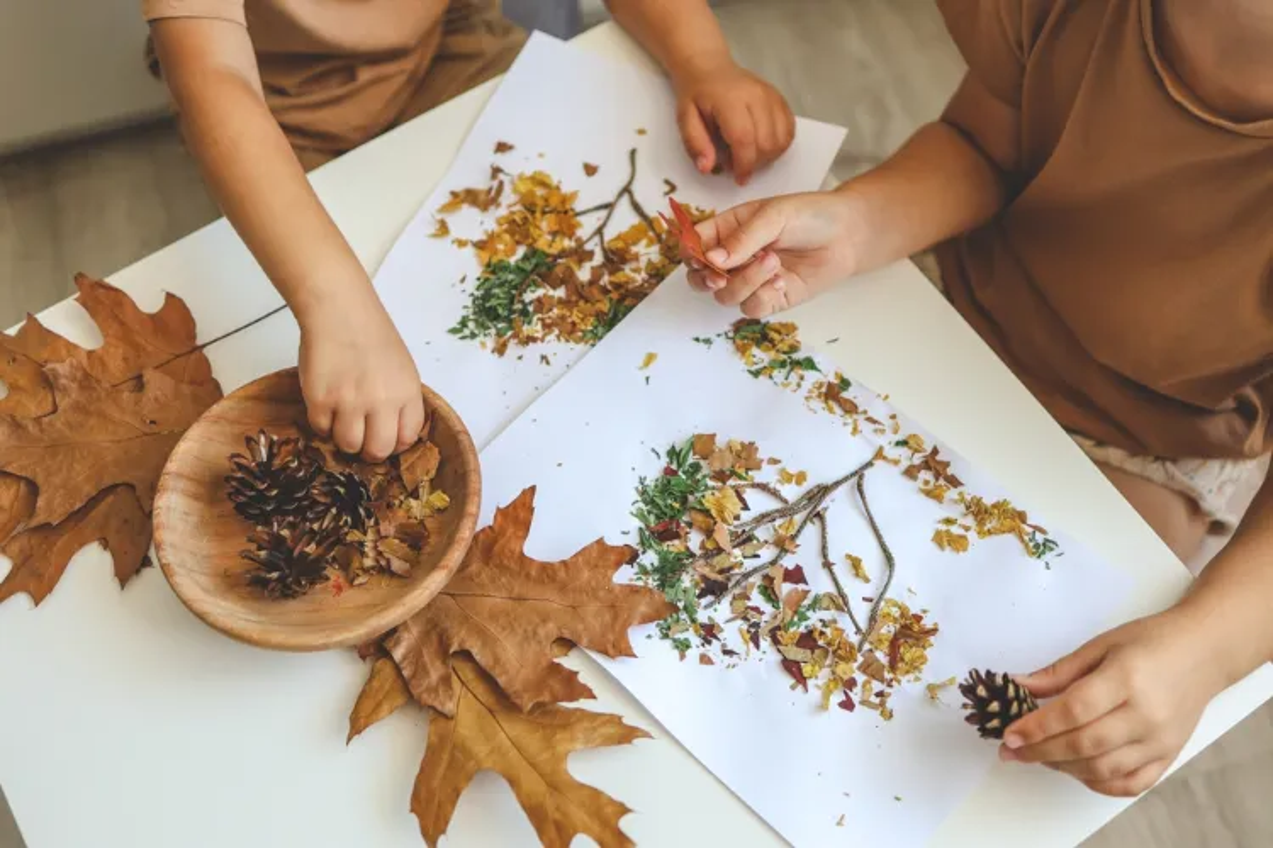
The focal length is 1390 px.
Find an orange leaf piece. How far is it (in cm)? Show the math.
Location: (521, 616)
Endpoints: (396, 657), (661, 592)
Apparent size = √((661 - 396)² + (657 - 592)²) = 273 px
Physical size ≈ 14.3 cm
Depth = focal length × physical size / apparent size = 1390 × 14.3 / 273 = 72.8 cm
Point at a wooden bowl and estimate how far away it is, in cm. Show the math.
Location: (223, 531)
Endpoints: (155, 518), (467, 545)
Apparent size = √((467 - 155)² + (545 - 518)²) = 313 px
Physical size ≈ 16.0 cm
Depth = focal length × physical size / apparent size = 1390 × 16.0 / 313 = 71.1 cm
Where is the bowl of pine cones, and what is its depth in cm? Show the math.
Location: (309, 521)
Endpoints: (157, 524), (476, 521)
Apparent size = √((476 - 157)² + (524 - 521)²) = 319 px
Physical size ≈ 16.5 cm
Depth = focal length × physical size / apparent size = 1390 × 16.5 / 319 = 71.9 cm
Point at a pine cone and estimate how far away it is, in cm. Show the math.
Location: (291, 555)
Endpoints: (248, 579), (336, 531)
Apparent size = √((336 - 248)² + (579 - 531)²) = 100 px
Physical size ≈ 5.1 cm
Depth = focal length × physical size / apparent size = 1390 × 5.1 / 100 = 70.9 cm
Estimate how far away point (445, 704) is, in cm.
71.0
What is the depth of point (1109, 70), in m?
0.798
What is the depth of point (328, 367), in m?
0.755
